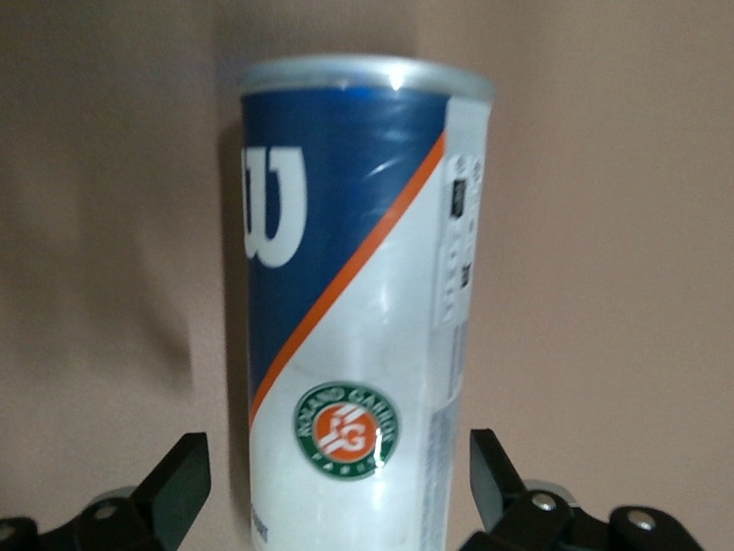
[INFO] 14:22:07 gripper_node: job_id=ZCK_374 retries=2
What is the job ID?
ZCK_374
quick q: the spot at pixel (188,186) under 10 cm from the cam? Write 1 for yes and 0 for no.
0
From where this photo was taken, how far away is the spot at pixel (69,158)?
Around 14.9 cm.
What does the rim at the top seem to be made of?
Shiny silver metal
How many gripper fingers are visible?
Two
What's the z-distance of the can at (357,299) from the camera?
It's roughly 12.4 cm from the lens.
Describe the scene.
A tall cylindrical can in blue and white, with an orange diagonal stripe and a round green and orange logo, stands in front of a plain beige surface. Black gripper fingers are visible at the lower left and lower right, on either side of it. A soft shadow falls on the surface to the left.
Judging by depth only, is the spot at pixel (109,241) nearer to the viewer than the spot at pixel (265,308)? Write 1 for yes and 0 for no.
0
